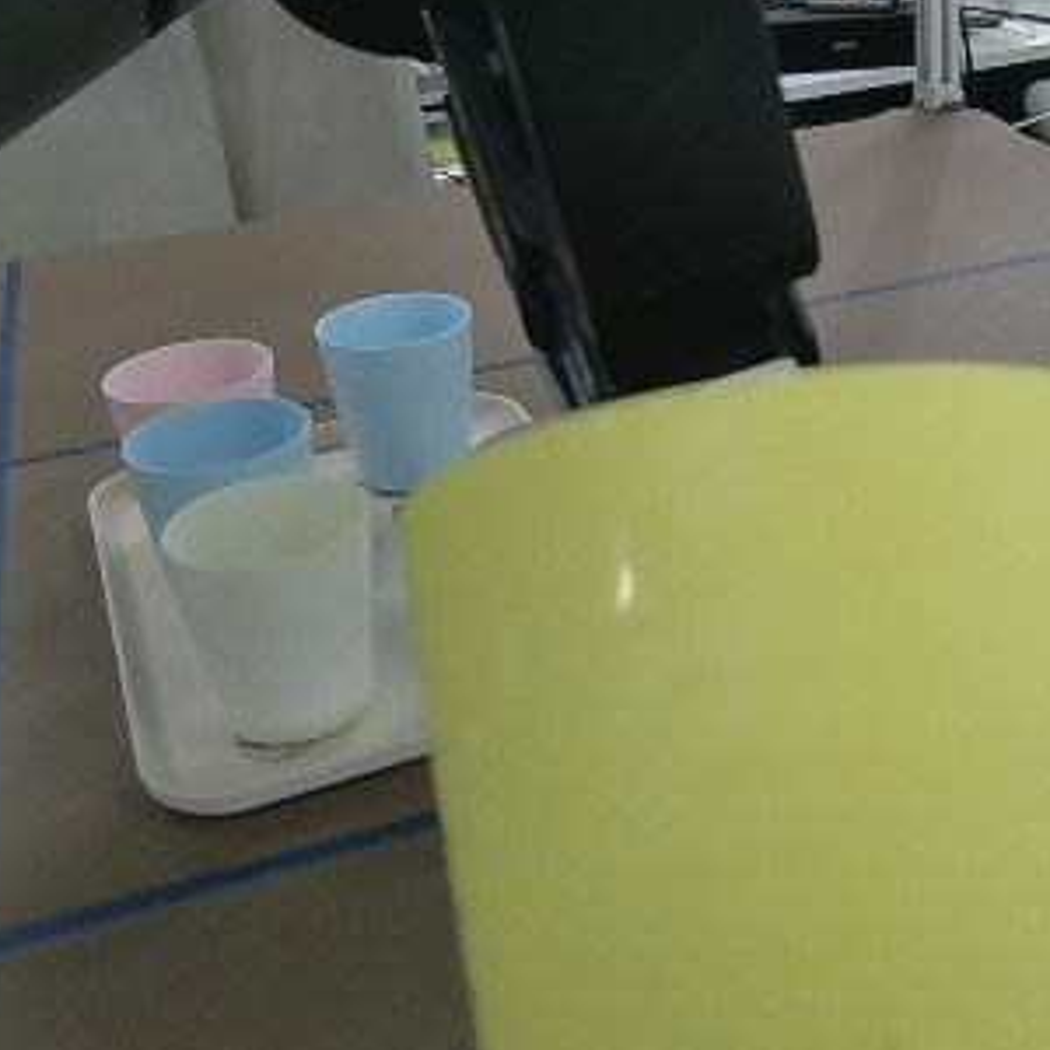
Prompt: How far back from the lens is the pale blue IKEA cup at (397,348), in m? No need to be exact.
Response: Estimated at 0.77 metres.

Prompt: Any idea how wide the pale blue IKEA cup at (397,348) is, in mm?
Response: Around 66 millimetres, I'd say.

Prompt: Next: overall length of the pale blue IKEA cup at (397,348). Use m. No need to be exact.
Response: Around 0.10 metres, longest side.

